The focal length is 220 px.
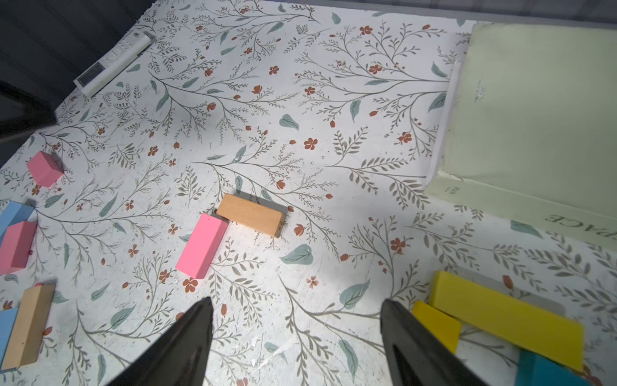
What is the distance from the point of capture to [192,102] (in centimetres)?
34.4

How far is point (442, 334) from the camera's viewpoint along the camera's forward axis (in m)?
0.162

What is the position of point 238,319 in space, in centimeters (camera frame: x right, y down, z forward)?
(-5.8, 11.8, 21.0)

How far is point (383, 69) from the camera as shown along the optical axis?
289mm

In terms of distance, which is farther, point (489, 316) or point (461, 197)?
point (461, 197)

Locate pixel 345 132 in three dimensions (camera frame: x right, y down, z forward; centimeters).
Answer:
(5.7, -6.5, 26.4)

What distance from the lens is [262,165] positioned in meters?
0.272

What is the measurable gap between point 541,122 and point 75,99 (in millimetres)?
689

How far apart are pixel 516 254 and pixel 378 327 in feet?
0.430

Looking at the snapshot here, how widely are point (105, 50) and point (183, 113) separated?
0.331 meters

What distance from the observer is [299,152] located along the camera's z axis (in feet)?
0.878

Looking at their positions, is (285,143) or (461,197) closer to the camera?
(461,197)

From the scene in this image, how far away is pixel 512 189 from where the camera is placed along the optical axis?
0.547ft

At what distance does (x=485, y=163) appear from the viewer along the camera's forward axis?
0.178 metres

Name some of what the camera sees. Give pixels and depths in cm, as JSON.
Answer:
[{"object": "pink block", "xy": [201, 246], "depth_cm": 23.1}, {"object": "tan block", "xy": [252, 214], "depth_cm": 23.4}, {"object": "yellow block", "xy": [505, 321], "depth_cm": 15.8}]

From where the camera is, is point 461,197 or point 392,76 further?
point 392,76

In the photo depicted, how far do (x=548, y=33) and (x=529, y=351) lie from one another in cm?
26.2

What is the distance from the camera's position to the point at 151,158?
12.42 inches
